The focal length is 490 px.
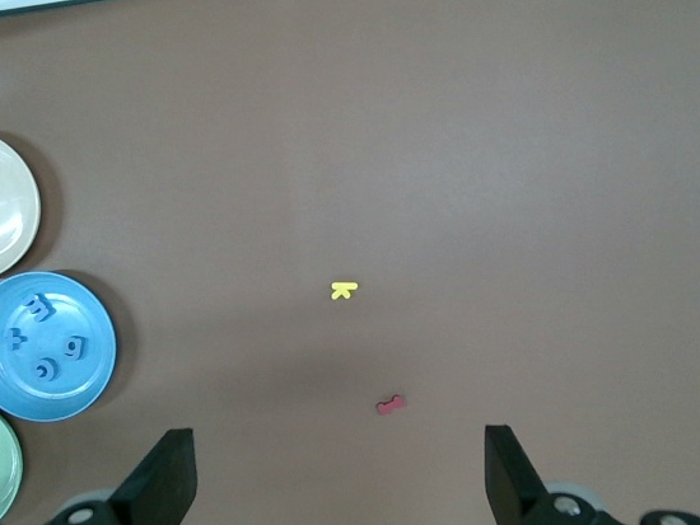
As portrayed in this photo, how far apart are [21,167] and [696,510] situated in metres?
1.00

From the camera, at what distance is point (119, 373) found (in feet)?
2.24

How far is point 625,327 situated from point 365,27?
1.688 feet

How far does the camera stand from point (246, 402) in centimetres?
67.1

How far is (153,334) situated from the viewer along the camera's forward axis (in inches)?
26.57

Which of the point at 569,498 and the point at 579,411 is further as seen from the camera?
the point at 579,411

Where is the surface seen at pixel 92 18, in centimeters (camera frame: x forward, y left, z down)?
(65.3, 33.8, -32.1)

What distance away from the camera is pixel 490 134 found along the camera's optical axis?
24.50 inches

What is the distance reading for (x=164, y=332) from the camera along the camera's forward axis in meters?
0.67

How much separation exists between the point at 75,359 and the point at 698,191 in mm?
847

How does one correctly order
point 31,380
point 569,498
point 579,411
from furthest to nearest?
point 31,380 > point 579,411 > point 569,498

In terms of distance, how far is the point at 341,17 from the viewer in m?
0.63

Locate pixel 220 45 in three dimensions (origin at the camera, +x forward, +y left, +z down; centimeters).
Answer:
(64.2, 16.8, -28.3)

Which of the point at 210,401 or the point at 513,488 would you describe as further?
the point at 210,401

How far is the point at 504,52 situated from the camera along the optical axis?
61.4 centimetres

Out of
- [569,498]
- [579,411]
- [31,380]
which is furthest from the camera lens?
[31,380]

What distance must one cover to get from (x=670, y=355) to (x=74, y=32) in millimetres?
890

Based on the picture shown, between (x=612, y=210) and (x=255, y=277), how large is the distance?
1.553ft

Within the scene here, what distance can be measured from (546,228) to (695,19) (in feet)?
1.05

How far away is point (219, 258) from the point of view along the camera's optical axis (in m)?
0.66

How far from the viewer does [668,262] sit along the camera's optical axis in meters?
0.61

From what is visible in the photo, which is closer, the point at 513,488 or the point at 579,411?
the point at 513,488

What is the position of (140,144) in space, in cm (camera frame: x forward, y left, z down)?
(65.9, 27.6, -15.7)
